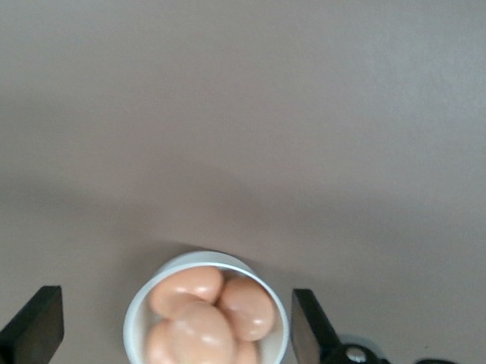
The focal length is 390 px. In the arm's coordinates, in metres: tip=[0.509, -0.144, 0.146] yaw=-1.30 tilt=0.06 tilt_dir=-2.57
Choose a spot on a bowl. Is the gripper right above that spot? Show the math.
Bowl: pixel (133, 331)
Spot straight below the gripper: (187, 196)
Gap right in the picture ≈ -0.042 m
Gap up in the picture ≈ -0.094 m
Picture right, in the arm's axes = (cos(yaw), sin(yaw)) = (cos(-1.30), sin(-1.30)) = (0.267, -0.964)
Picture up, in the arm's axes = (-sin(yaw), cos(yaw)) = (0.964, 0.267)
Move = gap right × picture right + gap up × picture up = -0.042 × (0.267, -0.964) + (-0.094) × (0.964, 0.267) = (-0.102, 0.015) m
Target = tip + move = (0.509, -0.144) + (-0.102, 0.015) = (0.407, -0.129) m
Distance to move = √((-0.102)² + 0.015²) = 0.103 m
Lined up (within 0.02 m)? 0.103 ≥ 0.02, so no
